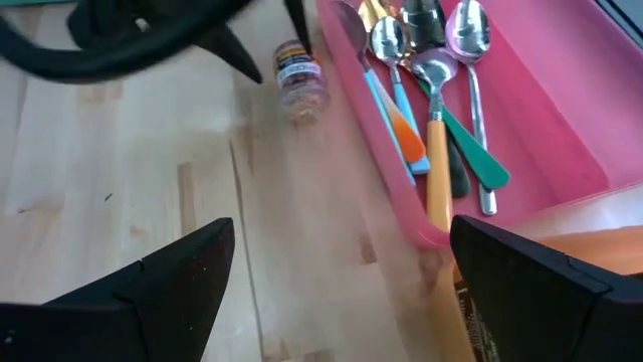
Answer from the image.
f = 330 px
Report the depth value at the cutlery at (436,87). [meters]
approximately 0.271 meters
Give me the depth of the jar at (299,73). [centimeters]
approximately 24.6 centimeters
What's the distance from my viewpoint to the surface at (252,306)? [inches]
approximately 8.4 inches
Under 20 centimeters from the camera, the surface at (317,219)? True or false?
false
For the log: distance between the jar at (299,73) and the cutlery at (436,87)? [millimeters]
approximately 115 millimeters
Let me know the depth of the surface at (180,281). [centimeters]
approximately 7.2 centimeters
